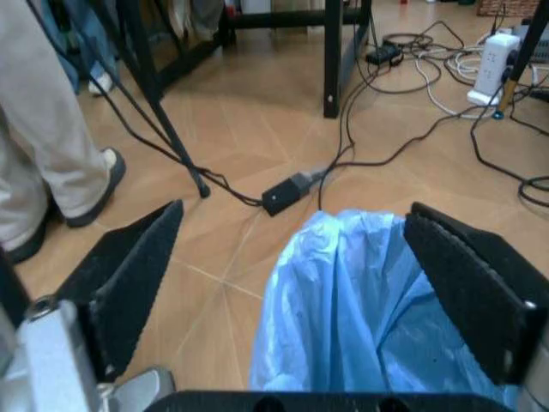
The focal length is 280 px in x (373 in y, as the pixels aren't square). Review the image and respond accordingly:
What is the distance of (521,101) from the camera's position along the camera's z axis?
3.089ft

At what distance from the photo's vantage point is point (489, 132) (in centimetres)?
84.9

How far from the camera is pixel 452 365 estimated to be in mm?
320

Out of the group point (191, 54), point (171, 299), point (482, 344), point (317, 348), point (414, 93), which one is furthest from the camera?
point (191, 54)

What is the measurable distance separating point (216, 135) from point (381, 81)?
70.9 centimetres

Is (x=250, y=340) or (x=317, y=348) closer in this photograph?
(x=317, y=348)

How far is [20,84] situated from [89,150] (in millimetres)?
189

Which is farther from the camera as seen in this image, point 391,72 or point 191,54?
point 191,54

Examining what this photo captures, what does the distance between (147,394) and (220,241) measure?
0.315m

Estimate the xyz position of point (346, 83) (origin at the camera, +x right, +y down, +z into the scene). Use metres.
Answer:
(0.294, -0.373, 1.128)

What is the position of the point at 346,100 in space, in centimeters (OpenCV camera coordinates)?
(29.0, -31.2, 109.9)

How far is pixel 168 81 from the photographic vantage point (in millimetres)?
1408

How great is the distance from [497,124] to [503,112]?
0.197 feet

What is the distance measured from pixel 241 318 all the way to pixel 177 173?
509mm

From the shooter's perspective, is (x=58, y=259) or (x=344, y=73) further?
(x=344, y=73)

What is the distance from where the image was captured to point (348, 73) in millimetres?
1141

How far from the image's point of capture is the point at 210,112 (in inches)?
46.79

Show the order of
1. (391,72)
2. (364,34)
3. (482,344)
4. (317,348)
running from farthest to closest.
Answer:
(364,34) → (391,72) → (317,348) → (482,344)

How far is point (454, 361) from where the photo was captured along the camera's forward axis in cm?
31.8

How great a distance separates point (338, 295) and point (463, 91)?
103.0 centimetres

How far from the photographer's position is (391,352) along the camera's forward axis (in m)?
0.374

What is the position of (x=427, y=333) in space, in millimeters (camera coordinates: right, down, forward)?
(187, 117, 337)

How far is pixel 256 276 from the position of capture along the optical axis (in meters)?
0.606
